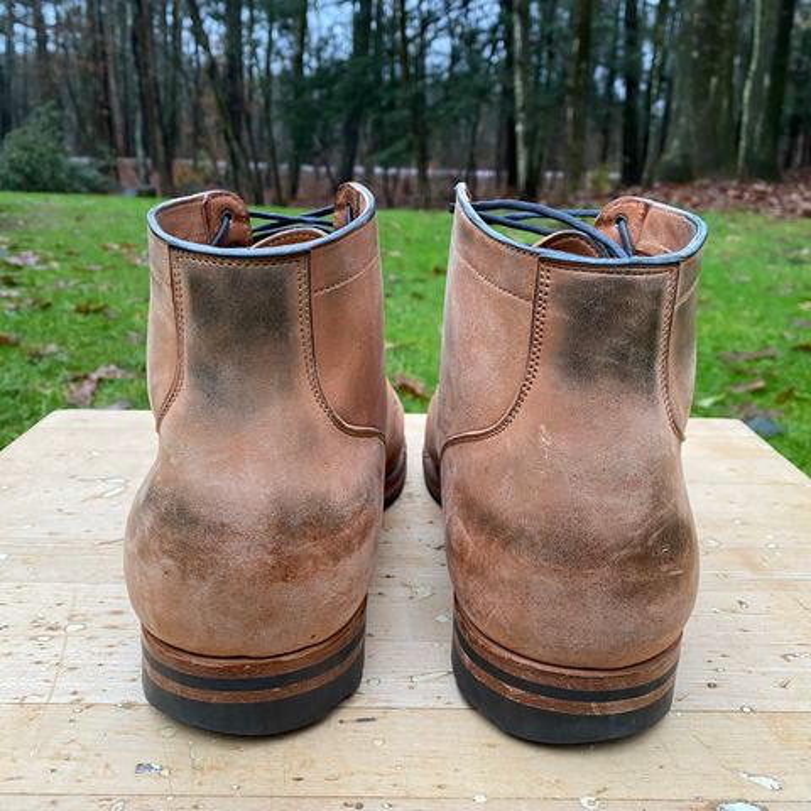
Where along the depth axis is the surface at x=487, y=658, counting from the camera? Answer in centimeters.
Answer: 41.5 centimeters.
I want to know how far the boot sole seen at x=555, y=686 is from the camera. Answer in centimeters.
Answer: 40.1 centimeters.
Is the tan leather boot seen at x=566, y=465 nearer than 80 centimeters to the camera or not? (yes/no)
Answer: Yes.
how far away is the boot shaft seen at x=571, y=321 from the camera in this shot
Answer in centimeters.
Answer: 39.7 centimeters.
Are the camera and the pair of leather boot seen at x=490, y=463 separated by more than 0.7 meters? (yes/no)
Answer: No.
